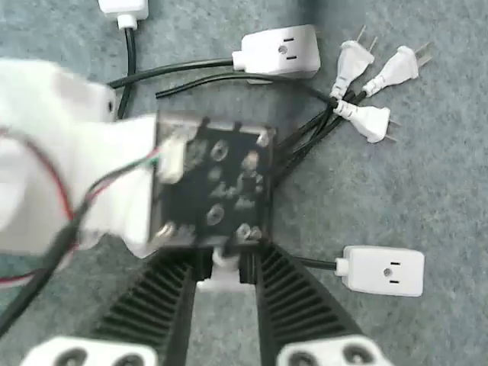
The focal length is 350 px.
With pixel rows counted downward from the top edge, which has the smaller row number, the two-prong plug at column 354, row 60 or the small white plug at column 371, row 270?
The two-prong plug

Suppose you tipped the photo onto its side so its top edge faced right. Which of the two-prong plug at column 354, row 60 or the small white plug at column 371, row 270 would sit nearer the left edge?
The small white plug

Swinging the camera left or right: which one points it more away from the small white plug at column 371, row 270?
Left

